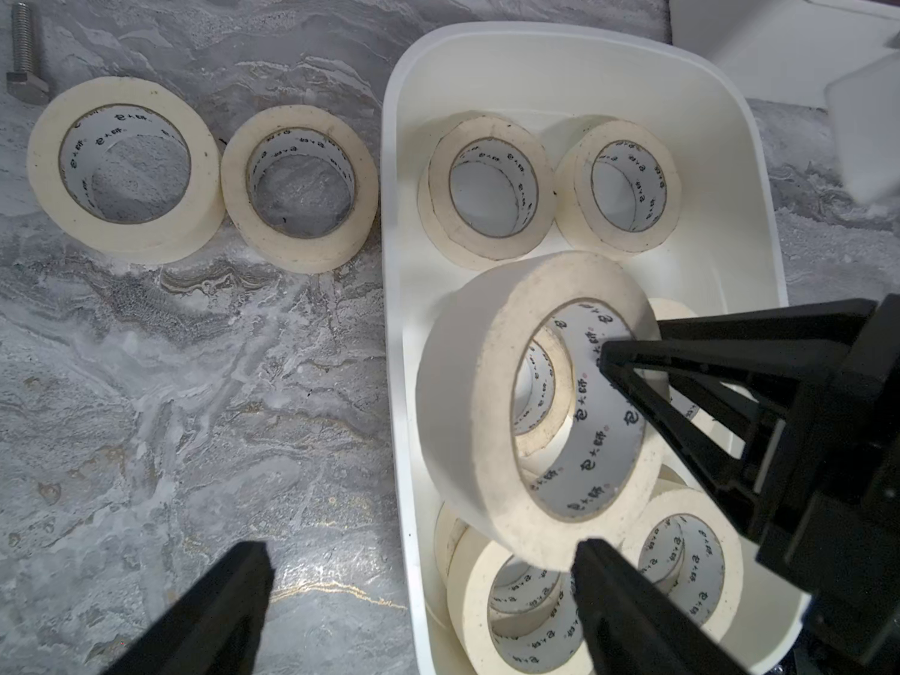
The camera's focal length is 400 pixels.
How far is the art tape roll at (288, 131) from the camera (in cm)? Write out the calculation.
Actual span ~ 11.9 cm
Edge pixels: (300, 105), (300, 272)
Span in the image = 272 - 105 = 167 px
Depth = focal length * actual span / span in the image = 400 * 11.9 / 167 = 28.5 cm
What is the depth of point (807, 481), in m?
0.132
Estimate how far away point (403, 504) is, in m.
0.259
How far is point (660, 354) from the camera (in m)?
0.166
